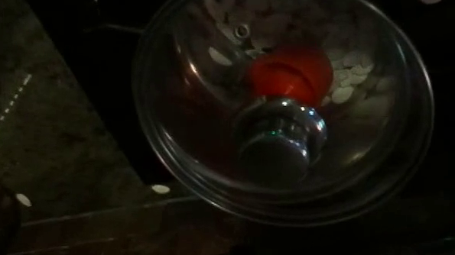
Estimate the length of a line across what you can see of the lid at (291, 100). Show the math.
Real span ≈ 19.1 cm
Opposite edges: (137, 49), (425, 145)
Apparent span = √((425 - 137)² + (145 - 49)²) = 304 px
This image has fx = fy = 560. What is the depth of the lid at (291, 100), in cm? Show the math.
Distance = focal length × real span / apparent span = 560 × 19.1 / 304 = 35.2 cm
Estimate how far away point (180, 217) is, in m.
0.65
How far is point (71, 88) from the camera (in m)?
0.56
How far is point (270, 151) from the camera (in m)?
0.33
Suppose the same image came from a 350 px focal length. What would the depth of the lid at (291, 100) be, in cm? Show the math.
Distance = focal length × real span / apparent span = 350 × 19.1 / 304 = 22.0 cm
